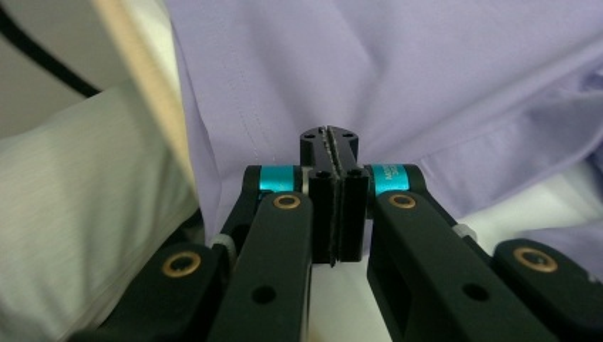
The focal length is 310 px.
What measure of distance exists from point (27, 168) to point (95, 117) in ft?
0.229

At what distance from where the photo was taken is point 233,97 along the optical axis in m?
0.139

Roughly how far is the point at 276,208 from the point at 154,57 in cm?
11.5

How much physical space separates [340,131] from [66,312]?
29.7cm

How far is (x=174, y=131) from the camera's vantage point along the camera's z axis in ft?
0.449

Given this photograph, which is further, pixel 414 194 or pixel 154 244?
pixel 154 244

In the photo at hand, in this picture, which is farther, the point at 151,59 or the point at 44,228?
the point at 44,228

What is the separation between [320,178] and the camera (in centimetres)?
8.2

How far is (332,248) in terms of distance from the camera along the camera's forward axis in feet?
0.301

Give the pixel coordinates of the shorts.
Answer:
(397, 79)

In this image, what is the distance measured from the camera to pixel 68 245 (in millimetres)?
262

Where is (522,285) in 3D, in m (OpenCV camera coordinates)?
(0.038, 0.020, 0.053)

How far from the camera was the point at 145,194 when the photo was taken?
29.7 centimetres

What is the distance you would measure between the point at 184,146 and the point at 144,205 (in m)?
0.195

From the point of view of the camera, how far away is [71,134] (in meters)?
0.284

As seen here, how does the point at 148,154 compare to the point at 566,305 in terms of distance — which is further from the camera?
the point at 148,154

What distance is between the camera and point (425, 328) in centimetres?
5.4

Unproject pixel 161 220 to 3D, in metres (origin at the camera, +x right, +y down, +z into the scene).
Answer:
(-0.141, 0.050, 0.310)
